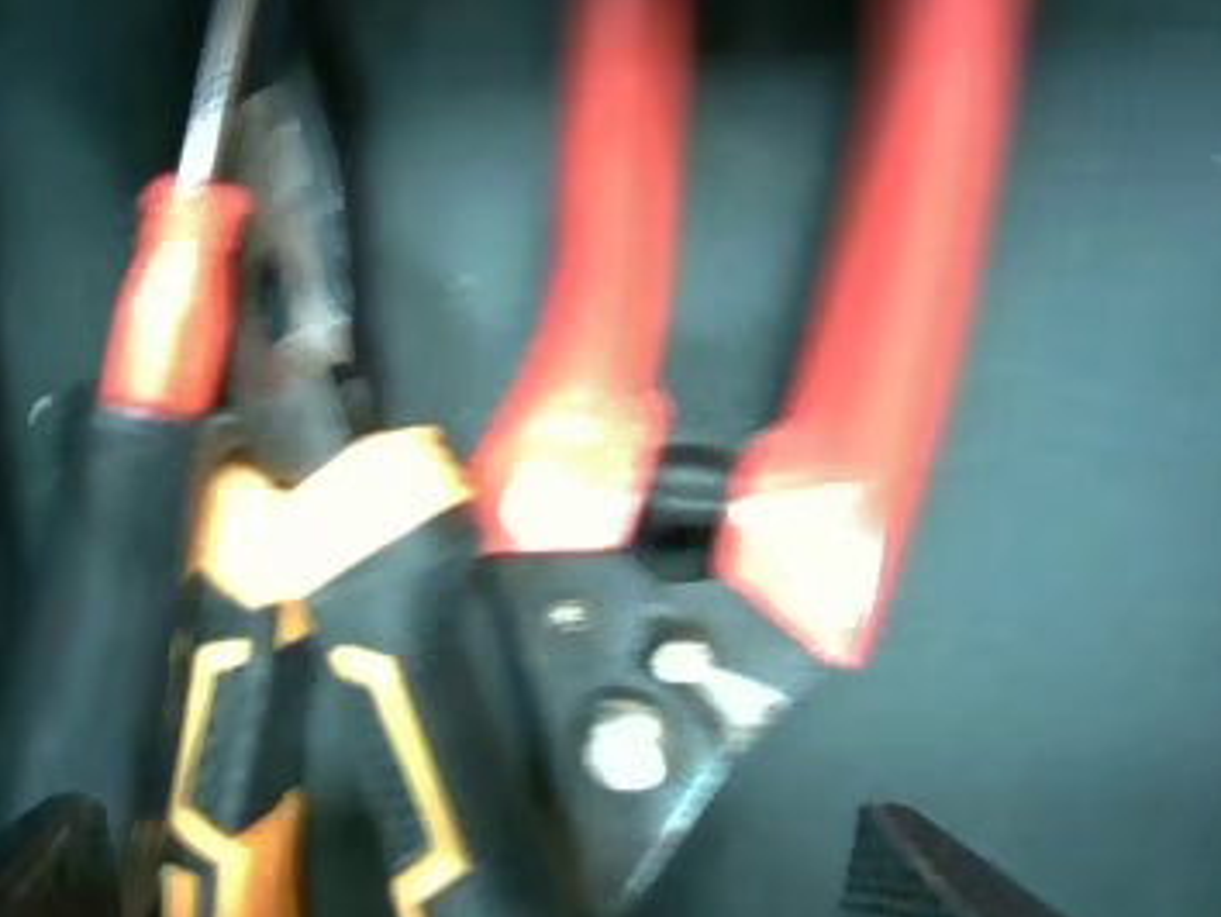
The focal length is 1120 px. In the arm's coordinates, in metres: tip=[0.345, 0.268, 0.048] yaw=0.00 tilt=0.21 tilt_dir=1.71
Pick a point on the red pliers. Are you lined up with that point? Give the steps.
Red pliers: pixel (667, 660)
Spot straight below the gripper: (491, 684)
Error right in the image ≈ 0.021 m
Error up in the image ≈ 0.000 m
Image right, in the arm's axes = (cos(yaw), sin(yaw)) = (cos(0.00), sin(0.00)) = (1.000, 0.000)
Image up, in the arm's axes = (-sin(yaw), cos(yaw)) = (0.000, 1.000)
Move = error right · image right + error up · image up = 0.021 · (1.000, 0.000) + 0.000 · (0.000, 1.000) = (0.021, 0.000) m
New position = tip + move = (0.345, 0.268) + (0.021, 0.000) = (0.366, 0.268) m
Distance to move = √(0.021² + 0.000²) = 0.021 m
Lined up (within 0.02 m)? 0.021 ≥ 0.02, so no
